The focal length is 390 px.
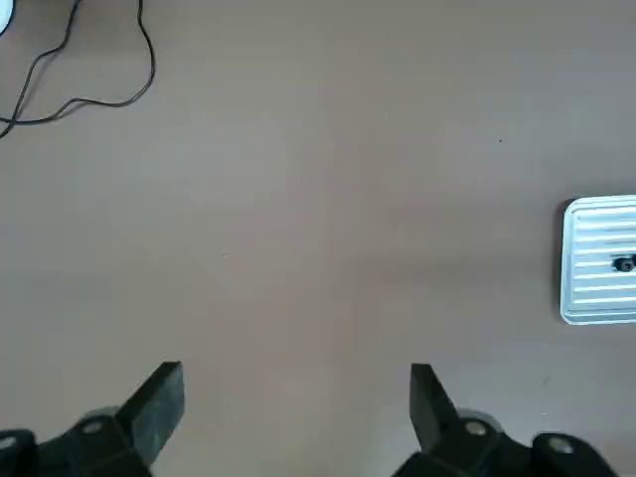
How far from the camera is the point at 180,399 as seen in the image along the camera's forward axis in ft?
0.462

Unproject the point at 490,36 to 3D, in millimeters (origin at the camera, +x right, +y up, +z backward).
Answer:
(243, 296, -544)

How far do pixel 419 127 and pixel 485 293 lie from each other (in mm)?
278

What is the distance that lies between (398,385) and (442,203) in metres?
0.305

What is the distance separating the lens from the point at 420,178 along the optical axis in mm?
580

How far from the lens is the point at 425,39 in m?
0.547

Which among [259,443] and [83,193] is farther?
[259,443]

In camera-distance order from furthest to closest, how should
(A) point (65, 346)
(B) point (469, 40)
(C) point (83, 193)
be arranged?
(A) point (65, 346) → (C) point (83, 193) → (B) point (469, 40)

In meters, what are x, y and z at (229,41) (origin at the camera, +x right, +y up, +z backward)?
(-0.131, 0.294, -0.555)

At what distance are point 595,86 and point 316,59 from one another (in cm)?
40.5

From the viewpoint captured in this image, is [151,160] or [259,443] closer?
[151,160]

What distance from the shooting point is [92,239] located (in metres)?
0.610

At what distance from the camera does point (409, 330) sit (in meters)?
0.620

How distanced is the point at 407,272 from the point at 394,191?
0.423ft

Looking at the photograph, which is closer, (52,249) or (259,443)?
(52,249)

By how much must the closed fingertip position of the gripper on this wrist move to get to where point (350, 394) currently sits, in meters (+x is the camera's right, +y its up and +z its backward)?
(0.059, -0.199, -0.485)

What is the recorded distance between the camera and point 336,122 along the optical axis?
1.869ft

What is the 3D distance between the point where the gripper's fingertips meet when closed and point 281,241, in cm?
45.2

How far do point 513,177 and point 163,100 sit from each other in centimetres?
53.6

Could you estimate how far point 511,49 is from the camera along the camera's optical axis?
21.48 inches

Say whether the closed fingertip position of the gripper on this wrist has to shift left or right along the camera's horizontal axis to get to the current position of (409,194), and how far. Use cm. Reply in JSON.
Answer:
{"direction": "right", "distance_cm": 14.5}

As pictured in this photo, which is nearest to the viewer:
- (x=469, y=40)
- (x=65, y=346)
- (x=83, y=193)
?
(x=469, y=40)

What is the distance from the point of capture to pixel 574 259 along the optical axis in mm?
590

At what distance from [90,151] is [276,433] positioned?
21.57 inches

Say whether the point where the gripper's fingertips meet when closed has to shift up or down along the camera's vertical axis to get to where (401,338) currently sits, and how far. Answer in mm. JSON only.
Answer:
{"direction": "down", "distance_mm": 102}

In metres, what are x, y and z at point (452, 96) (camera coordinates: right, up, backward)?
(0.194, 0.215, -0.559)

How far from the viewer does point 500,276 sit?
60.1cm
